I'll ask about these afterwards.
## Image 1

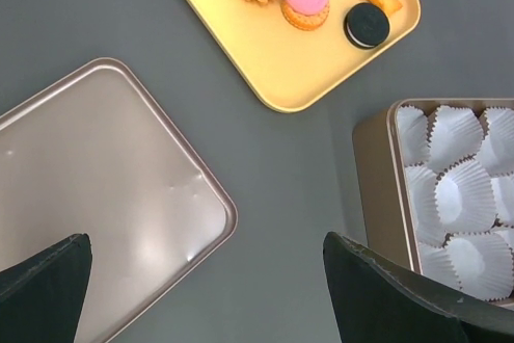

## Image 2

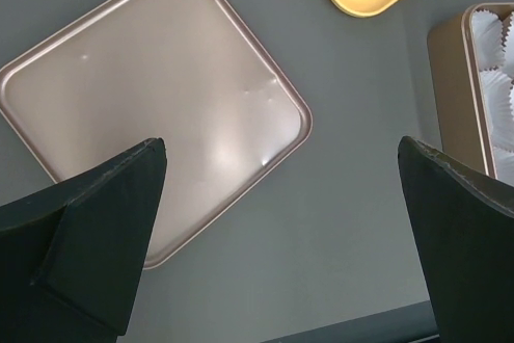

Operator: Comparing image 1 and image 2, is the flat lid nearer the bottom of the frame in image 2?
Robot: no
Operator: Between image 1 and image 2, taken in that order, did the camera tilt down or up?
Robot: down
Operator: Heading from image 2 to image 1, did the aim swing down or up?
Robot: up
